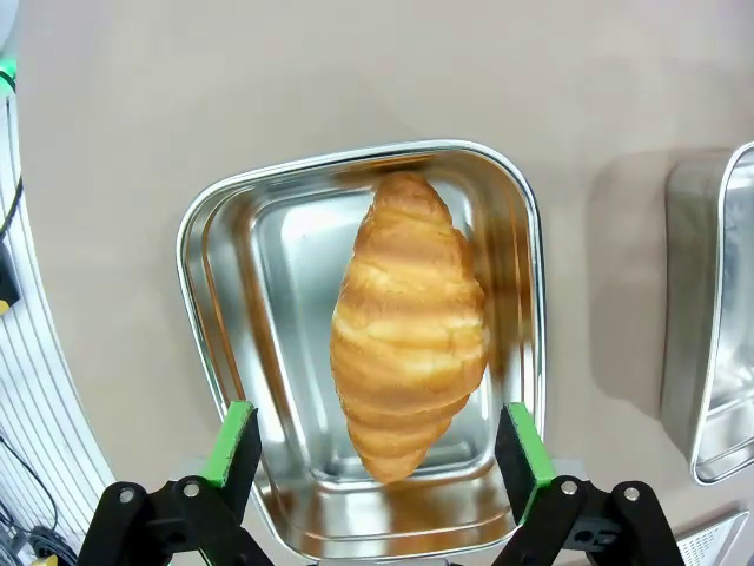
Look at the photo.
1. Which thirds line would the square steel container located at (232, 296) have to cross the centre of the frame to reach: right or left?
right
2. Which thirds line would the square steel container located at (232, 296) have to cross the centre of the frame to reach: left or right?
right
